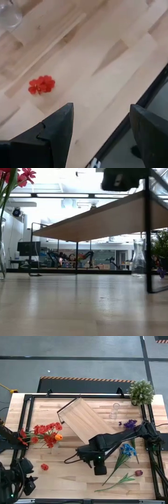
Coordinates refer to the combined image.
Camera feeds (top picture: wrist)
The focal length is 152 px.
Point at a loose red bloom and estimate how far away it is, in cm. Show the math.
Location: (41, 85)
Opposite edges: (28, 88), (54, 81)
Size in the image = √((54 - 28)² + (88 - 81)²) = 27 px
Physical size ≈ 5.5 cm
Distance = focal length · physical size / size in the image = 152 · 5.5 / 27 = 31.0 cm
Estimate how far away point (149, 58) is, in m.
0.379
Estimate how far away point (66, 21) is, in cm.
33.9
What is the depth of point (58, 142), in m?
0.072
